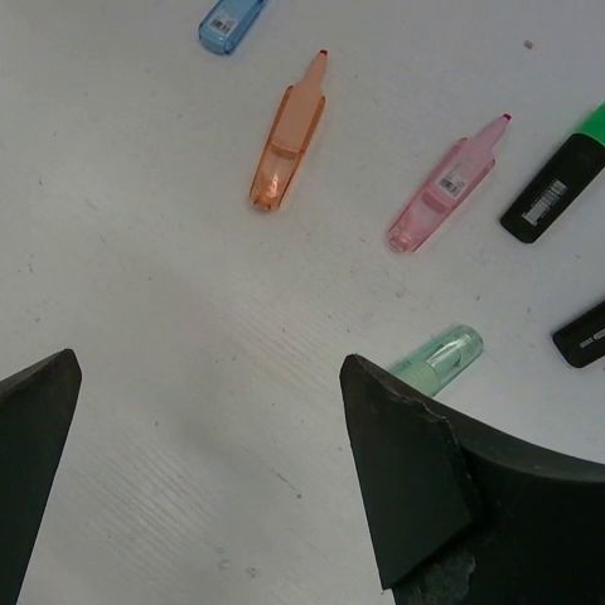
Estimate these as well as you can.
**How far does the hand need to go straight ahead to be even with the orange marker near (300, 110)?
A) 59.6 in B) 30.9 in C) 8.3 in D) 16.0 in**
C

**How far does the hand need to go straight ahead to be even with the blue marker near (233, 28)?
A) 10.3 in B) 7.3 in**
A

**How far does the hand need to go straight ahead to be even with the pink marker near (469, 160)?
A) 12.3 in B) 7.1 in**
B

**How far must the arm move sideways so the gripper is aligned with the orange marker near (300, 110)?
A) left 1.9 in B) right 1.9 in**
B

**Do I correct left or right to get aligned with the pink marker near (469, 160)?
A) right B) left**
A

